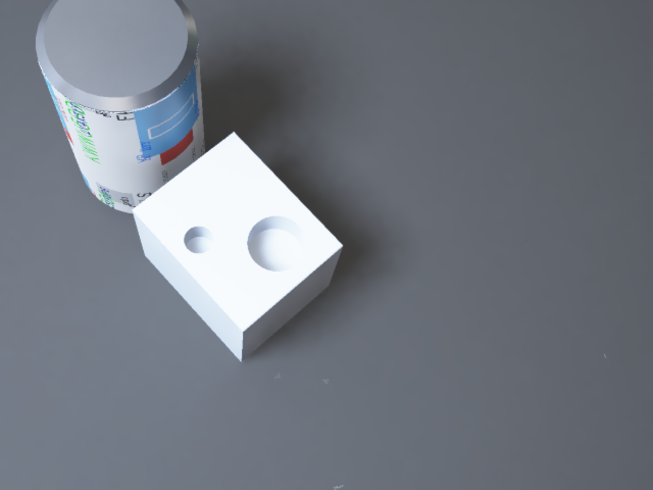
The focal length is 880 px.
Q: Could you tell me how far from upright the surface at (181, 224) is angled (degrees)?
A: 90
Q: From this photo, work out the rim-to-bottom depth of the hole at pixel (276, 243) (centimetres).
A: 1.7
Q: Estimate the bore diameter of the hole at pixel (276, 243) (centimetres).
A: 2.7
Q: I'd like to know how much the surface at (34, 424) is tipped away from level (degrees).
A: 0
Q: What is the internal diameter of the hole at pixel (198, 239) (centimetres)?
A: 1.3
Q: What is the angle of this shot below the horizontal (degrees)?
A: 70
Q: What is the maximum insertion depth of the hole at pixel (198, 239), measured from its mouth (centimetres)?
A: 1.4
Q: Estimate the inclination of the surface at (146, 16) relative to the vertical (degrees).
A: 90
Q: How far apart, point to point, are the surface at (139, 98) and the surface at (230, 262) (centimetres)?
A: 8.4
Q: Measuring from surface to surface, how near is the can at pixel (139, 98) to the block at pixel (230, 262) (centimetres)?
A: 0.9
